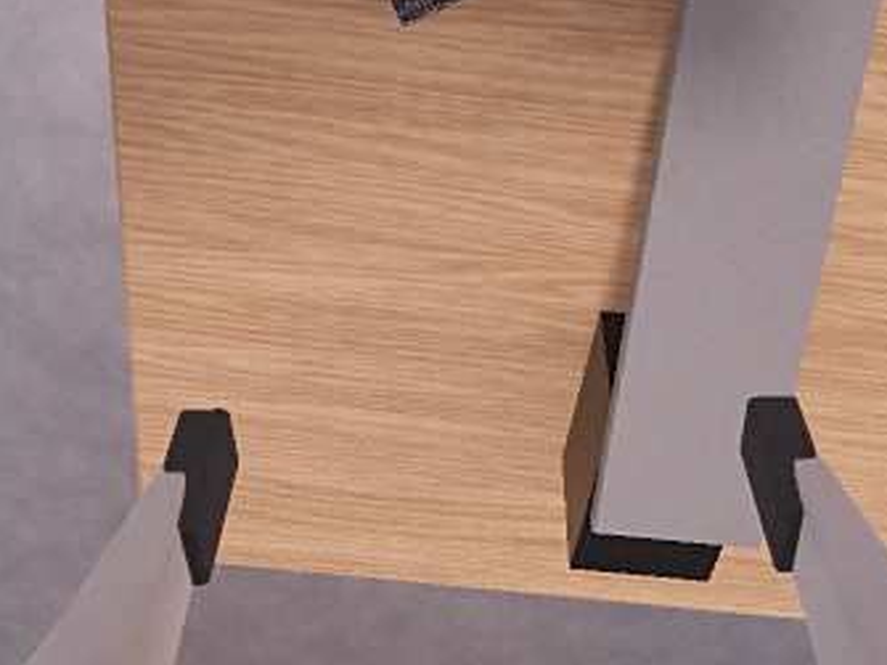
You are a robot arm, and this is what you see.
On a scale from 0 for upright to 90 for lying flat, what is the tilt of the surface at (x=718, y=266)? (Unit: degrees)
69°.

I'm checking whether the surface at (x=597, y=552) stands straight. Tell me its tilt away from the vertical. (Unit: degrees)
90°.

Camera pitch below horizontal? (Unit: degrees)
49°.

